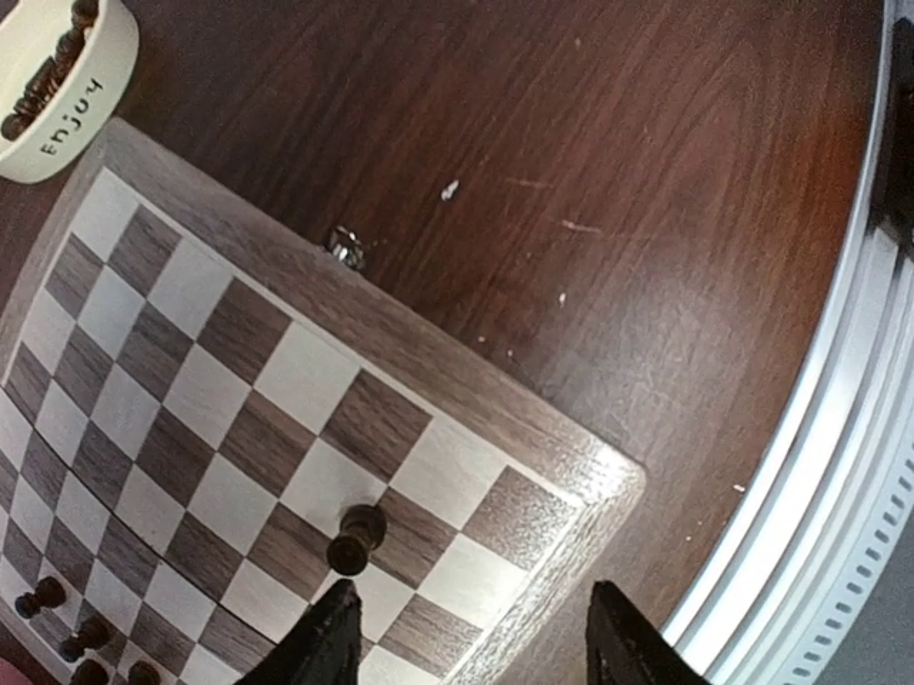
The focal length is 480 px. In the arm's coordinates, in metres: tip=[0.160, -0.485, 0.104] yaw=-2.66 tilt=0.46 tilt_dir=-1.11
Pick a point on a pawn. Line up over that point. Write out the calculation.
Pawn: pixel (93, 634)
Going straight down, the gripper lands at: (472, 513)
Gap right in the image ≈ -0.179 m
Gap up in the image ≈ -0.078 m
Image right, in the arm's axes = (cos(yaw), sin(yaw)) = (cos(-2.66), sin(-2.66)) = (-0.886, -0.463)
Image up, in the arm's axes = (-sin(yaw), cos(yaw)) = (0.463, -0.886)
Move = gap right × image right + gap up × image up = -0.179 × (-0.886, -0.463) + (-0.078) × (0.463, -0.886) = (0.122, 0.152) m
Goal = tip + move = (0.160, -0.485) + (0.122, 0.152) = (0.282, -0.333) m
Distance to move = √(0.122² + 0.152²) = 0.195 m
Lined up already (within 0.02 m)? 0.195 ≥ 0.02, so no
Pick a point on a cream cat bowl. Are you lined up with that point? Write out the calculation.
Cream cat bowl: pixel (83, 103)
Going straight down, the gripper lands at: (472, 513)
Gap right in the image ≈ -0.199 m
Gap up in the image ≈ 0.183 m
Image right, in the arm's axes = (cos(yaw), sin(yaw)) = (cos(-2.66), sin(-2.66)) = (-0.886, -0.463)
Image up, in the arm's axes = (-sin(yaw), cos(yaw)) = (0.463, -0.886)
Move = gap right × image right + gap up × image up = -0.199 × (-0.886, -0.463) + 0.183 × (0.463, -0.886) = (0.261, -0.070) m
Goal = tip + move = (0.160, -0.485) + (0.261, -0.070) = (0.421, -0.555) m
Distance to move = √(0.261² + (-0.070)²) = 0.270 m
Lined up (within 0.02 m)? 0.270 ≥ 0.02, so no
